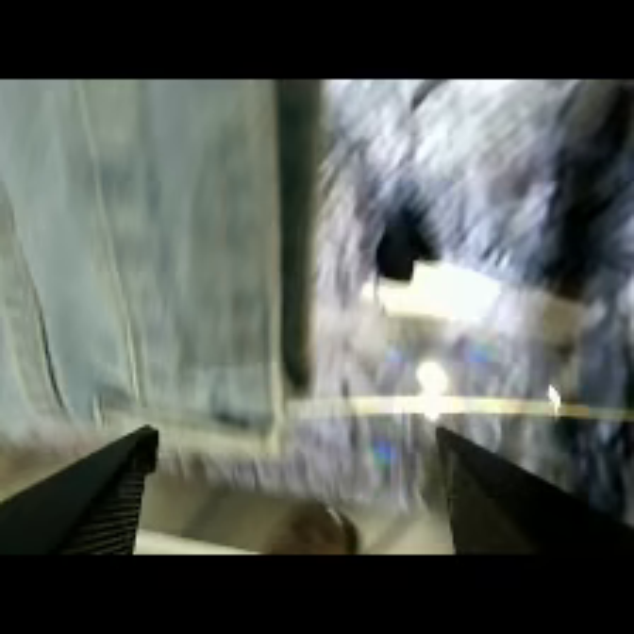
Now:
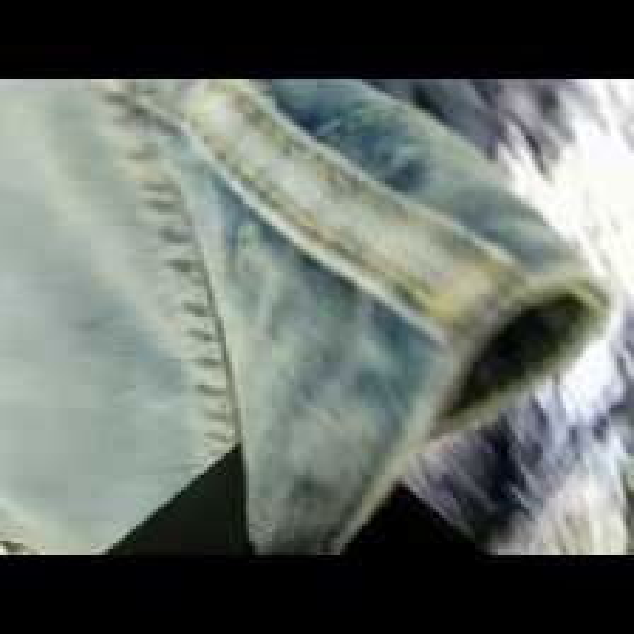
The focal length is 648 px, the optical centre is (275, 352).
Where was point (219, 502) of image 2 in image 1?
on the gripper
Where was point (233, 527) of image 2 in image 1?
on the gripper
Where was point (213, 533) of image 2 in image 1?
on the gripper
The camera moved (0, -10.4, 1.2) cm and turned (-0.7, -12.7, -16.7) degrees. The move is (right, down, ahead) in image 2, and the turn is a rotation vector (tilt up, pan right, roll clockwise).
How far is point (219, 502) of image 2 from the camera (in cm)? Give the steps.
Same point in image 1: it moves with the camera, so can't triangulate
Depth by eye ≈ 12.0 cm
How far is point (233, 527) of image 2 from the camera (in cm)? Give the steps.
Same point in image 1: it moves with the camera, so can't triangulate
Depth by eye ≈ 11.2 cm
